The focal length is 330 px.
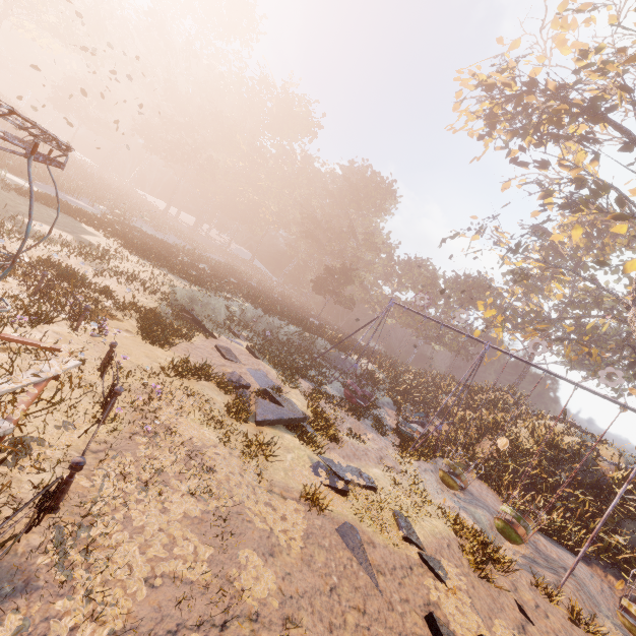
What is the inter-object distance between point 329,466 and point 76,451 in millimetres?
6069

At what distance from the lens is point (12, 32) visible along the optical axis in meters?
60.4

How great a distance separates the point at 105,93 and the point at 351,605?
69.0 meters

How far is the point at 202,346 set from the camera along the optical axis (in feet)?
44.4

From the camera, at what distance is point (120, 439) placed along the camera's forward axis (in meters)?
5.67

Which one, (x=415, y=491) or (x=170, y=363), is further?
(x=415, y=491)

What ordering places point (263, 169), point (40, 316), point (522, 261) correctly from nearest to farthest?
point (40, 316) < point (522, 261) < point (263, 169)

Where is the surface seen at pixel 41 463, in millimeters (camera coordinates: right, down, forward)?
(-3660, 1922, 4275)

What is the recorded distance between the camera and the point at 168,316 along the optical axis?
13.5 m

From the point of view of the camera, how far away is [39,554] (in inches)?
138

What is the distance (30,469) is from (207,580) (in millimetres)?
2753

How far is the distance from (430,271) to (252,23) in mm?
53289

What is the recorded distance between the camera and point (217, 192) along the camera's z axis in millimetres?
61689

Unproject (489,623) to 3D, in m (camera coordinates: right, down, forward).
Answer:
(3.58, 6.38, 6.91)

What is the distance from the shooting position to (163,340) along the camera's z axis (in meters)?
10.8

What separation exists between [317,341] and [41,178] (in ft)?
88.8

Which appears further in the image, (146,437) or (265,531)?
(146,437)

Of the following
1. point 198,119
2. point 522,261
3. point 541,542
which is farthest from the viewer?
point 198,119

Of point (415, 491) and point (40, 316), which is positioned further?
point (415, 491)

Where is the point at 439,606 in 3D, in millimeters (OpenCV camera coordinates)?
(2421, 5757, 6588)

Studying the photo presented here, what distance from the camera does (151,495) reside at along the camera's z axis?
4.84 meters

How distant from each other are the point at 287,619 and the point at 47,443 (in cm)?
420

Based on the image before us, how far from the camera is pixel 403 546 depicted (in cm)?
780
